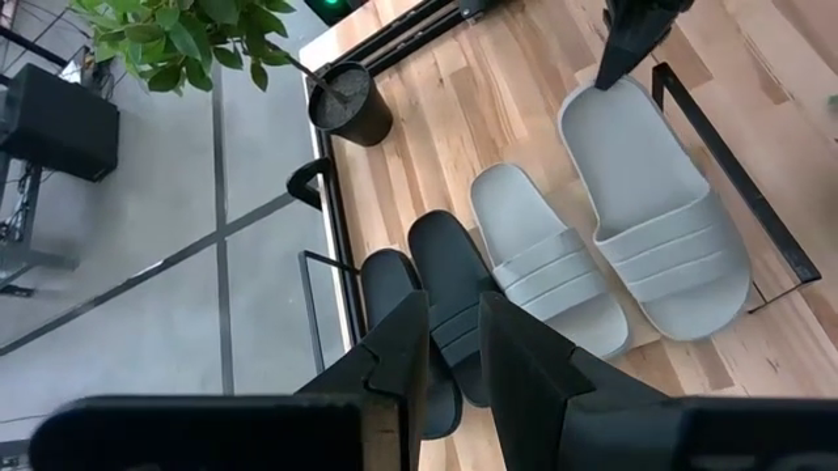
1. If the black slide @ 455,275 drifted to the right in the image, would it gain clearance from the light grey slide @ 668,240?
No.
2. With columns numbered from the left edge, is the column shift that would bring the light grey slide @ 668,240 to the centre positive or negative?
Negative.
